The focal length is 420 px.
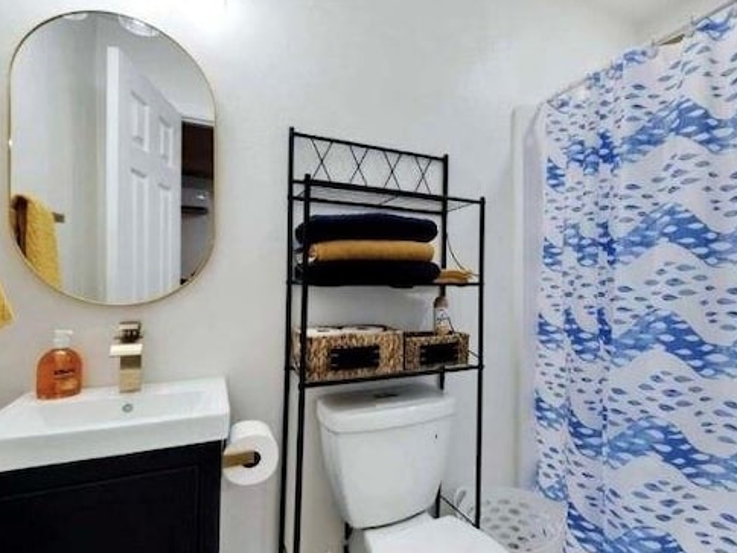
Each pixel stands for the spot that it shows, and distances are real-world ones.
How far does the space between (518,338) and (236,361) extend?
1.11 metres

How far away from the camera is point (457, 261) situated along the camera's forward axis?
1.60m

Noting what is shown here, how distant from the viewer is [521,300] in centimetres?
173

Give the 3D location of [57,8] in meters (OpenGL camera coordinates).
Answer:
(-0.78, 0.67, -1.18)

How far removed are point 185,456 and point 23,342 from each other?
1.79 ft

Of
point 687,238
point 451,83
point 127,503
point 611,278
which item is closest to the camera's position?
point 127,503

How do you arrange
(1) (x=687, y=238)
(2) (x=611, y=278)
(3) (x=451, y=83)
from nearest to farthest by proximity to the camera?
(1) (x=687, y=238) → (2) (x=611, y=278) → (3) (x=451, y=83)

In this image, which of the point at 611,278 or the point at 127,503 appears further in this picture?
the point at 611,278

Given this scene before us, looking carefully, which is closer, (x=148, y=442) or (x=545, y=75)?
(x=148, y=442)

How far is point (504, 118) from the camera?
171 cm

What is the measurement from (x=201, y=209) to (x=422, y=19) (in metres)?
1.06

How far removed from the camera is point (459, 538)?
3.70 feet

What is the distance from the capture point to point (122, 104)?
123cm

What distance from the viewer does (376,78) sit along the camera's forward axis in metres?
1.51

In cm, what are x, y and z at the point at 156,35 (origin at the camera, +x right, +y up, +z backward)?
(-57, 66, -125)

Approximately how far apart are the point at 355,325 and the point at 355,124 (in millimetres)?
688

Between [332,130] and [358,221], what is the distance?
436 millimetres

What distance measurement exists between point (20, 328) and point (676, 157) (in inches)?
72.0

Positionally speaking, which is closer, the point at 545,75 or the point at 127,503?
the point at 127,503

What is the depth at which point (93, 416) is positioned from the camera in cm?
110

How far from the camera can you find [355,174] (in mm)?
1468

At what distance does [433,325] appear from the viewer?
152 cm

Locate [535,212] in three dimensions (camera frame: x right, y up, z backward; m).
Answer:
(0.71, 0.27, -1.71)
